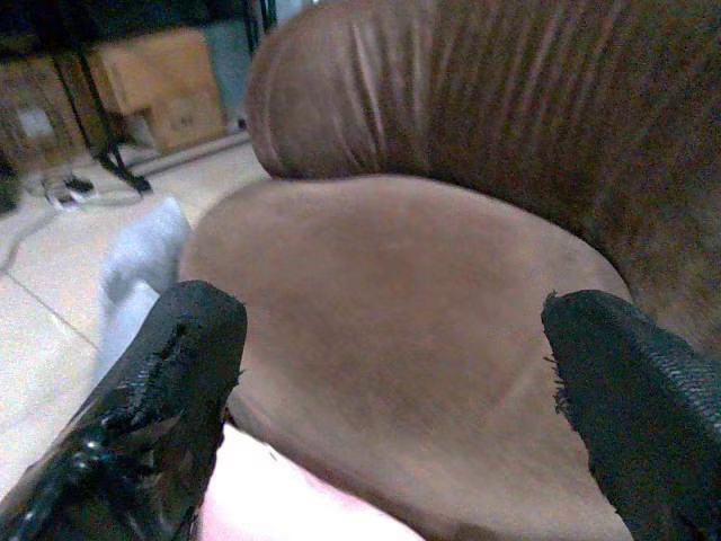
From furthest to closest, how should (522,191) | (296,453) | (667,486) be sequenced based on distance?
1. (522,191)
2. (296,453)
3. (667,486)

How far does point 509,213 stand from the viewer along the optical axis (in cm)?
68.6

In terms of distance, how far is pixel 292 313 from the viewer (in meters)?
0.481

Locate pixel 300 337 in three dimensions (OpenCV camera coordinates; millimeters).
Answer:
(-61, 70, 456)

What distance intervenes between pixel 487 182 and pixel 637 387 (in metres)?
0.702

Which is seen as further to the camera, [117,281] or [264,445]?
[117,281]

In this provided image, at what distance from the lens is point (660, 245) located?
0.479 metres

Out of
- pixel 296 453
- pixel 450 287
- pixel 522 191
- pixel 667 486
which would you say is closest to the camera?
pixel 667 486

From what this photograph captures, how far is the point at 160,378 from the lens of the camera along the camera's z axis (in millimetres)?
64

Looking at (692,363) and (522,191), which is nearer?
(692,363)

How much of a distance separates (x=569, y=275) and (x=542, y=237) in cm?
9.3

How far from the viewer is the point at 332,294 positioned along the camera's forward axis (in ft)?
1.632

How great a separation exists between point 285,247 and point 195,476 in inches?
20.25

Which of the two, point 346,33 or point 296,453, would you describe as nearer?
point 296,453

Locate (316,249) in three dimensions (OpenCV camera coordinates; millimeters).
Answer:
(-56, -22, 568)

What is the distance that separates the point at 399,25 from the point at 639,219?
1.565 ft

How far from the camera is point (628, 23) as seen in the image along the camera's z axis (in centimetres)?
56.8

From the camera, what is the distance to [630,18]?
56.7cm

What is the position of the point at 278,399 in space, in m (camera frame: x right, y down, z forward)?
(-0.075, 0.121, 0.416)

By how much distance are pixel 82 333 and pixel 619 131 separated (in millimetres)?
1098

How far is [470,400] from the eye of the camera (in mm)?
392

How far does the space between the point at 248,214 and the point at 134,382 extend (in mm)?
627

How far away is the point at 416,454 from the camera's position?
0.365 meters
